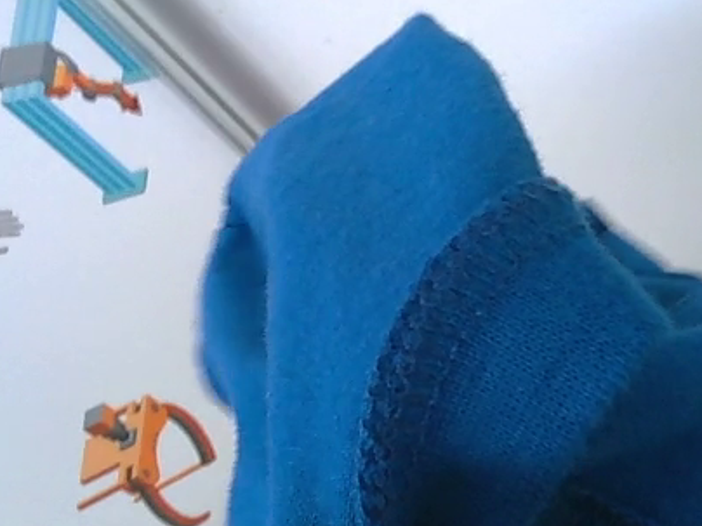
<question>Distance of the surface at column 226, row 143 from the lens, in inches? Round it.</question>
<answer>About 33 in.</answer>
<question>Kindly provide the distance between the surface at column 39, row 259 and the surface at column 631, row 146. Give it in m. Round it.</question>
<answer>About 0.58 m.</answer>
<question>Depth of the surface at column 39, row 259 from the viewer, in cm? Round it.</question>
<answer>About 71 cm.</answer>
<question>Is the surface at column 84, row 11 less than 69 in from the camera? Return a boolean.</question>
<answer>True</answer>
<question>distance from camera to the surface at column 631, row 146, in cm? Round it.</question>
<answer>About 57 cm.</answer>
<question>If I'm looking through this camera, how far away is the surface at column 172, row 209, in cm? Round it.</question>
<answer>About 79 cm.</answer>
